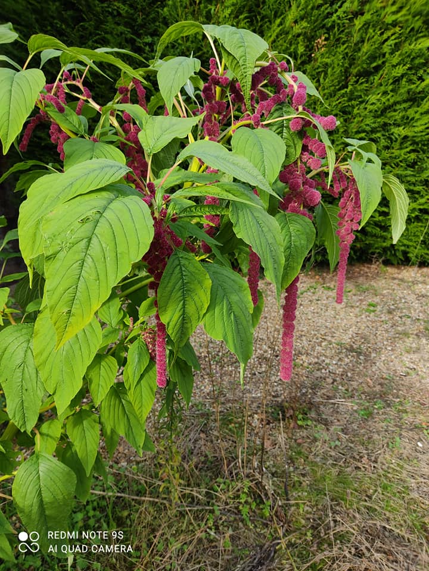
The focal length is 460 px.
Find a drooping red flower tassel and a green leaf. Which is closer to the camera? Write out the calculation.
Drooping red flower tassel: at (347, 231), depth ≈ 83.3 cm
Green leaf: at (90, 252), depth ≈ 44.6 cm
Compare the depths: 44.6 < 83.3
Closer to the camera: green leaf
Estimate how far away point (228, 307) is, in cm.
60.2
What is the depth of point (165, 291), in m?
0.534
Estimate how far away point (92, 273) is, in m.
0.442
